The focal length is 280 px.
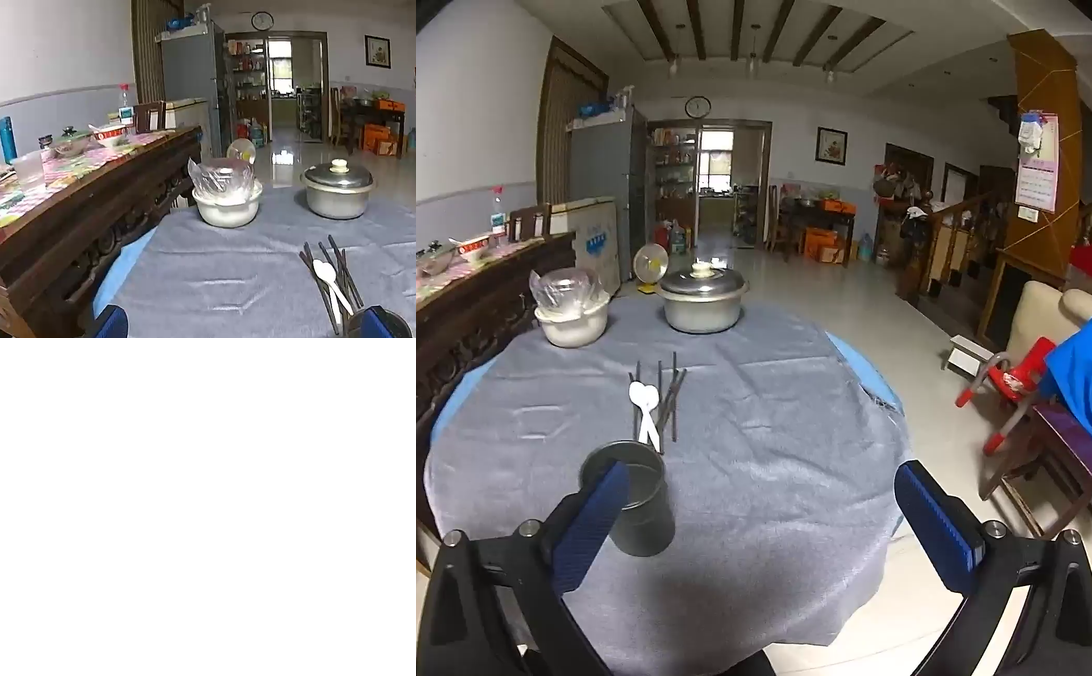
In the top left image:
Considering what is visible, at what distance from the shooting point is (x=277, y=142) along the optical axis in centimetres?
470.1

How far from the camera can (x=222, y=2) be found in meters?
4.253

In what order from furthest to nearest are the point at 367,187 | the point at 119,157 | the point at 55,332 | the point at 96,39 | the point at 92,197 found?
1. the point at 96,39
2. the point at 119,157
3. the point at 367,187
4. the point at 92,197
5. the point at 55,332

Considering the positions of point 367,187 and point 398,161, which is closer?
point 367,187

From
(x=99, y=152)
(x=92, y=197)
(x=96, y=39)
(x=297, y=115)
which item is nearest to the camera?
(x=92, y=197)

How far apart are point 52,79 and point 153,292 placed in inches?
64.81

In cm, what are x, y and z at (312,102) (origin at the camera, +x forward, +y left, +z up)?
(475.1, -187.1, 130.0)

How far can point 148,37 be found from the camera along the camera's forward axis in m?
2.819

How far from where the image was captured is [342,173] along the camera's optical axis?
66.7 cm

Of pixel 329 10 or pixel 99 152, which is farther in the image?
pixel 329 10

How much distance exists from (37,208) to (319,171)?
67.1 centimetres

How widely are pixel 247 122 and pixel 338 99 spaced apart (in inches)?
62.69

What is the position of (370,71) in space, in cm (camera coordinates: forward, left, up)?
(399.9, -270.0, 187.1)

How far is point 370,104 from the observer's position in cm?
358.1

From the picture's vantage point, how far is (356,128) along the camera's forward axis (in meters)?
3.982

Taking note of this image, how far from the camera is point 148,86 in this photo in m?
2.876

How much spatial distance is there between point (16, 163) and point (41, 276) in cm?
25.0

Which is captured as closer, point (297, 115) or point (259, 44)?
point (259, 44)

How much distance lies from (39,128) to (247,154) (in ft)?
6.588

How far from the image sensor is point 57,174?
62.8cm

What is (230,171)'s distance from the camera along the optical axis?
0.651 meters

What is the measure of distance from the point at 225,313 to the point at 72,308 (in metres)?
0.292

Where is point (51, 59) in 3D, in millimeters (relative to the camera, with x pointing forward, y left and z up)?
(1507, 1030, 773)
